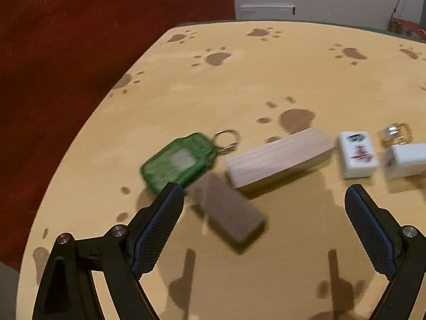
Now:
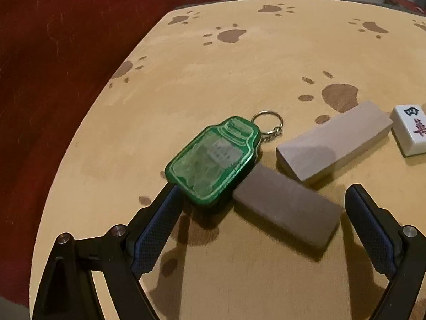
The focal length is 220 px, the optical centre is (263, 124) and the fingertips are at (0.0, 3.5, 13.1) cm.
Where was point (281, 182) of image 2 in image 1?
[223, 188]
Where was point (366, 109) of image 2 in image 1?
[310, 134]
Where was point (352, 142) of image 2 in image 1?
[288, 162]
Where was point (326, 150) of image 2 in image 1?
[263, 166]
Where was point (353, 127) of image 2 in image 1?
[292, 149]
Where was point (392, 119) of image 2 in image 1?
[336, 144]
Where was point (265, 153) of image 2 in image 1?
[219, 163]
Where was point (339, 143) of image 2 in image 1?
[275, 162]
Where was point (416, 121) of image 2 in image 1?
[358, 147]
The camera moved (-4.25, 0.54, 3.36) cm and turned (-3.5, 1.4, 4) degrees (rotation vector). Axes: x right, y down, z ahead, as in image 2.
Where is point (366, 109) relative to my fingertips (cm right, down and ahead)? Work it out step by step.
In image 1: (310, 134)
Lens distortion: too large to triangulate
Depth ~ 15.7 cm
Right of the camera ~ 8.0 cm
Down from the camera ~ -1.2 cm
From the fingertips = (right, down, depth) - fingertips = (8.0, -1.2, 15.7) - (0.0, 3.5, 13.1) = (8.0, -4.7, 2.6) cm
Between the fingers? no
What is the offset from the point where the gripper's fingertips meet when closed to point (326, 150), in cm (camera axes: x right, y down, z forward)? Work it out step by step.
In image 1: (263, 166)
Lens distortion: small
With the camera's turn undone = (263, 166) rotated by (3.5, -1.4, -4) degrees = (260, 152)
Parallax in x = 260 - 326 = -66 px
Pixels from centre = 260 - 263 = -3 px
Depth = (focal length * move right - pixels from centre * move ahead) / parallax = (220 * (-4.25) - (-3) * 3.36) / (-66) = (-935 - (-10.08)) / (-66) = -924.92 / (-66) = 14.0 cm
Right of the camera ~ 4.2 cm
Down from the camera ~ 1.6 cm
From the fingertips = (right, down, depth) - fingertips = (4.2, 1.6, 14.0) - (0.0, 3.5, 13.1) = (4.2, -1.9, 0.9) cm
Between the fingers? maybe
